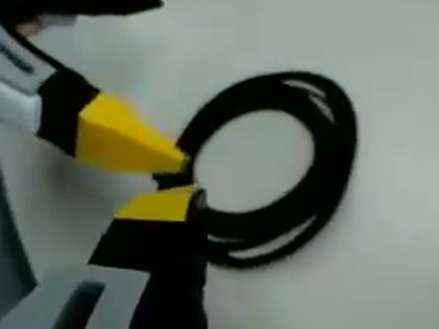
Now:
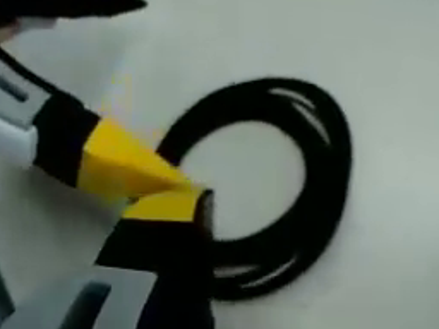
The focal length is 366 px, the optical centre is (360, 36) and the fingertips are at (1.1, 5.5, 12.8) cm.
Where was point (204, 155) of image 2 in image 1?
[221, 142]
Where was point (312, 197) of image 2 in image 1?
[318, 175]
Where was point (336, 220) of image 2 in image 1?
[339, 199]
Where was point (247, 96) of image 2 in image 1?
[263, 88]
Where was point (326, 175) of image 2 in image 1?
[332, 155]
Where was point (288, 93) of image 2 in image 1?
[302, 84]
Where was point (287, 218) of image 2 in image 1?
[294, 193]
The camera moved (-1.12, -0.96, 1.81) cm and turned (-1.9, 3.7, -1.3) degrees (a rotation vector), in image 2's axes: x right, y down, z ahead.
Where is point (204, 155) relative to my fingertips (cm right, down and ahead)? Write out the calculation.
Same point in image 1: (221, 142)
Lens distortion: too large to triangulate
Estimated depth ≈ 16.6 cm
Right of the camera ≈ -7.9 cm
Down from the camera ≈ 6.0 cm
From the fingertips = (right, down, depth) - fingertips = (-7.9, 6.0, 16.6) - (1.1, 5.5, 12.8) = (-9.0, 0.5, 3.8) cm
Between the fingers? no
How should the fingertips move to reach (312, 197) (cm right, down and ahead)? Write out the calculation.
Same point in image 1: (318, 175)
Lens distortion: too large to triangulate
Estimated depth ≈ 14.3 cm
Right of the camera ≈ -2.0 cm
Down from the camera ≈ 6.8 cm
From the fingertips = (right, down, depth) - fingertips = (-2.0, 6.8, 14.3) - (1.1, 5.5, 12.8) = (-3.1, 1.3, 1.5) cm
Between the fingers? no
